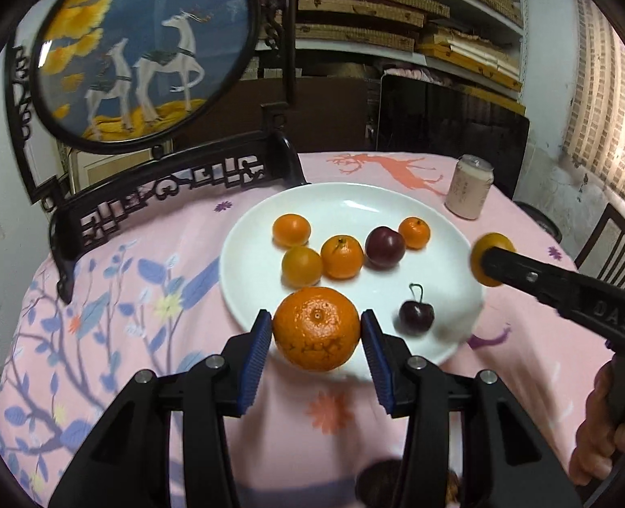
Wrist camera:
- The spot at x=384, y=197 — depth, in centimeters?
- roughly 31.6 centimeters
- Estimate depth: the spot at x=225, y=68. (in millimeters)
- roughly 239 millimeters
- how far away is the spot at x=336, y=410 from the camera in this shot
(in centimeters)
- roughly 15.1 centimeters
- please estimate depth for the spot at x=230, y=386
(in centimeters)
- roughly 6.8 centimeters
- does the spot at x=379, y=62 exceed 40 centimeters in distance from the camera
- yep
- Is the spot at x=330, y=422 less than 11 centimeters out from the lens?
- nope
